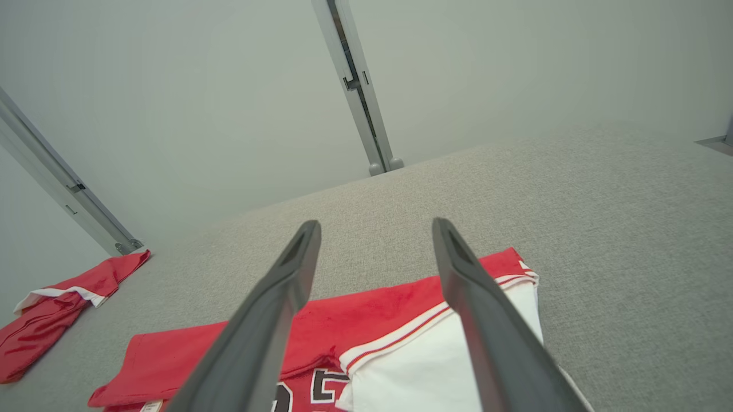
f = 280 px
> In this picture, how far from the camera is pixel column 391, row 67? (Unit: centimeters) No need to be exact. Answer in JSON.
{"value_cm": 75}
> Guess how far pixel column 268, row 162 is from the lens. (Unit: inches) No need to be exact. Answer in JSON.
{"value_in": 36}
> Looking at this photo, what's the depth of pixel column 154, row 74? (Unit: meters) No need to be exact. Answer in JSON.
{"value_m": 0.78}
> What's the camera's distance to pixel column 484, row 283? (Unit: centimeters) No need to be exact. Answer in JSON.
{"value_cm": 8}
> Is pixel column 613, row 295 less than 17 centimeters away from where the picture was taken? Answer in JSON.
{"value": false}
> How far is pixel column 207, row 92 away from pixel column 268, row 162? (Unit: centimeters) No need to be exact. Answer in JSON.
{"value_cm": 26}
